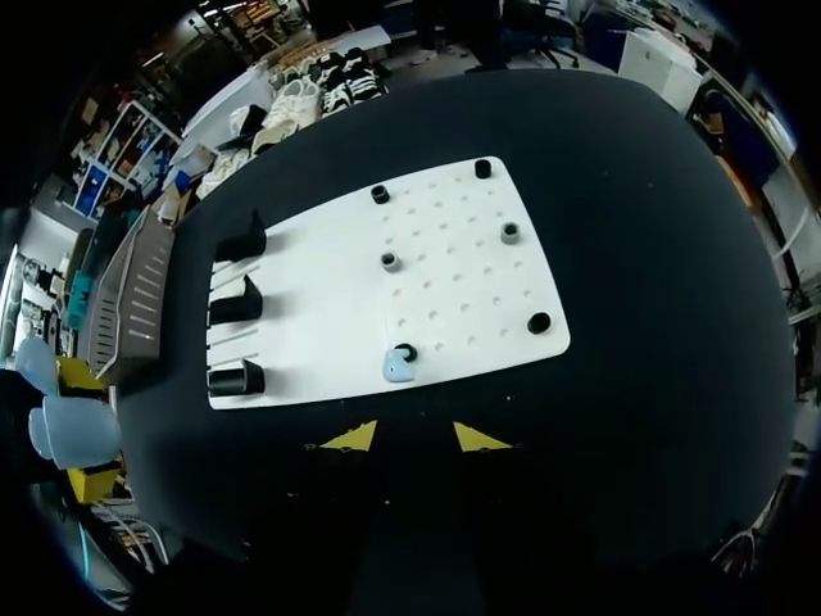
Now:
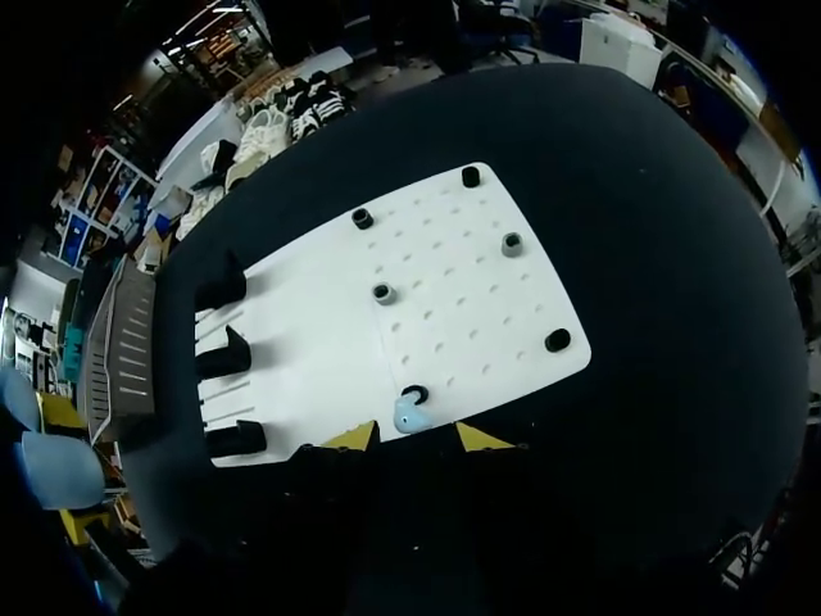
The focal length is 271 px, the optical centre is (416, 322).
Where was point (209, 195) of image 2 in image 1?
[234, 157]
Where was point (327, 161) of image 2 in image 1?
[354, 138]
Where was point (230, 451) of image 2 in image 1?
[230, 391]
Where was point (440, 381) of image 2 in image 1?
[429, 344]
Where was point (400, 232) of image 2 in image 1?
[413, 211]
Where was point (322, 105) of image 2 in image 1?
[355, 82]
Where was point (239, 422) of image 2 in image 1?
[245, 363]
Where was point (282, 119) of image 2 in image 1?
[315, 91]
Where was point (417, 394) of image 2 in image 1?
[407, 352]
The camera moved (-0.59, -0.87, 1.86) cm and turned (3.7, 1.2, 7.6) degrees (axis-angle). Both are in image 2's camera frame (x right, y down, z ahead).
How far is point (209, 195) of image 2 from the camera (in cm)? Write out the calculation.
In image 1: (234, 157)
Lens distortion: too large to triangulate
Estimated depth: about 61.4 cm
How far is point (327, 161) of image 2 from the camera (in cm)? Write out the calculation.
In image 1: (354, 138)
Lens distortion: too large to triangulate
Estimated depth: about 22.5 cm
